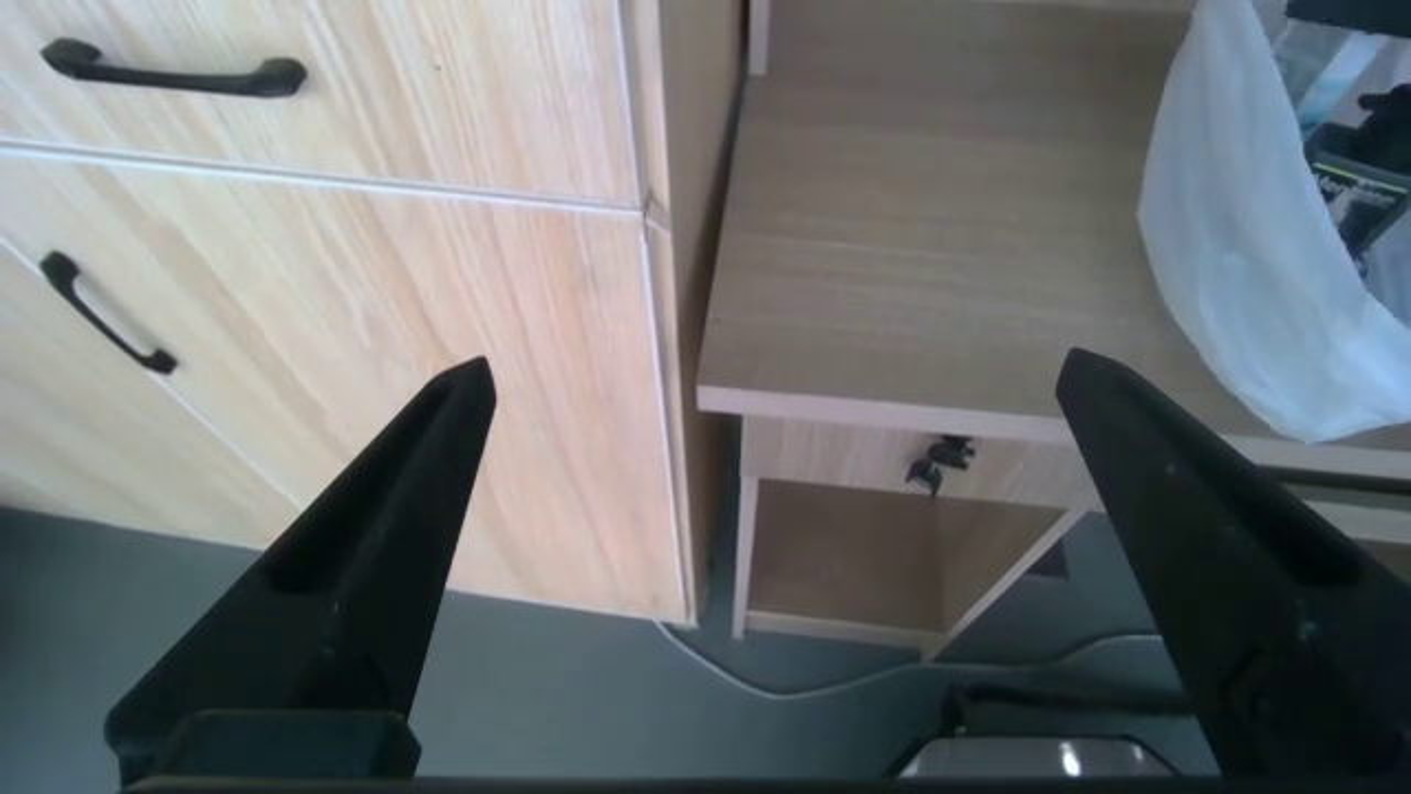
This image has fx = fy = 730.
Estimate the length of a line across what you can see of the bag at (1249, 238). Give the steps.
True span ≈ 25.0 cm
Opposite edges: (1168, 71), (1346, 438)
Apparent span = sqrt((1346 - 1168)^2 + (438 - 71)^2) = 408 px
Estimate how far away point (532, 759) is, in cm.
100.5
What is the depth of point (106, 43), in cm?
34.2
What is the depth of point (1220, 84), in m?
0.422
